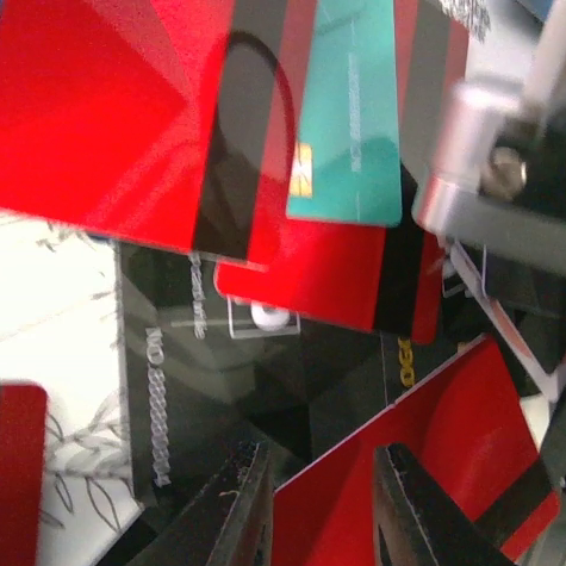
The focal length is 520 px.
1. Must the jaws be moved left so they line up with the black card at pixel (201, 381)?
Yes
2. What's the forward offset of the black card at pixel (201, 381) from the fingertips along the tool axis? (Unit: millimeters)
Roughly 6 millimeters
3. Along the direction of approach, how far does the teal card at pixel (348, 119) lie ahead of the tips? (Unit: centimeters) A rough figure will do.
Roughly 5 centimeters
